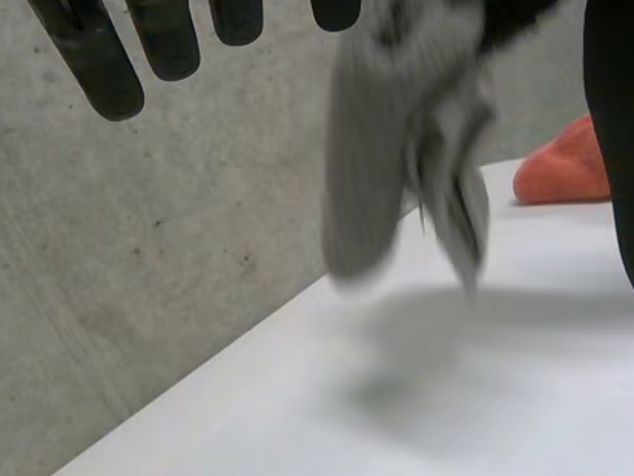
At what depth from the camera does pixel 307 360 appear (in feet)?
1.912

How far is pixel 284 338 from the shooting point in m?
0.666

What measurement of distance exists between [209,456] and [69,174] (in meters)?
0.333

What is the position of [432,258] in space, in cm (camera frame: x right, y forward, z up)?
(13.2, 68.2, -2.4)

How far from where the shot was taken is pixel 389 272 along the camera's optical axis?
0.707 metres

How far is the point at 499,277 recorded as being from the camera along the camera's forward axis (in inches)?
21.77

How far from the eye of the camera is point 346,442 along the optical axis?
1.390ft

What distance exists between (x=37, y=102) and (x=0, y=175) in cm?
8.4

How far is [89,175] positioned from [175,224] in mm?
107

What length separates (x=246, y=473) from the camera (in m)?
0.445

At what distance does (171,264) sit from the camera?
0.700 m

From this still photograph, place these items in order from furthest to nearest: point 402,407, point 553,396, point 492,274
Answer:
1. point 492,274
2. point 402,407
3. point 553,396

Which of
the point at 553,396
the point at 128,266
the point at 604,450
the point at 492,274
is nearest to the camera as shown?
the point at 604,450

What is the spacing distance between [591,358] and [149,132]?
0.520 metres

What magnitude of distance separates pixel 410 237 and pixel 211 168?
27.1 centimetres

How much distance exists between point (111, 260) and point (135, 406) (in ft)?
0.532

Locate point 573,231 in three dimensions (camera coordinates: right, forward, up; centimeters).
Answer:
(24.9, 57.1, 0.7)

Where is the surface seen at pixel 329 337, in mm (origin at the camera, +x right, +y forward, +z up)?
(13, 611, -100)

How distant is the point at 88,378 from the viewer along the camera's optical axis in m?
0.643

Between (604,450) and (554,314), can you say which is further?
(554,314)

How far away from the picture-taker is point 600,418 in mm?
331

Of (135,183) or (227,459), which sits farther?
(135,183)

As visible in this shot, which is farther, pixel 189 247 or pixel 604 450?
pixel 189 247
